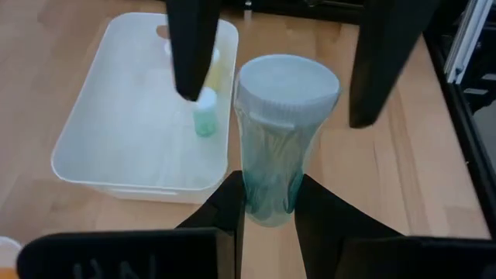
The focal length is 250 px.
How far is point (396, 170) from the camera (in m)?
0.307
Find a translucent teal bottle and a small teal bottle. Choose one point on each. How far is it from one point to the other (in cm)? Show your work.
Translucent teal bottle: at (279, 139), depth ≈ 7.1 cm
Small teal bottle: at (205, 113), depth ≈ 25.6 cm
Difference in the image plane ≈ 6.1 cm
Depth difference = 25.6 − 7.1 = 18.5 cm
Total distance = √(difference in the image plane² + depth difference²) = √(6.1² + 18.5²) = 19.5 cm
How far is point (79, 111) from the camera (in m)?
0.223
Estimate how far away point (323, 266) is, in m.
0.067
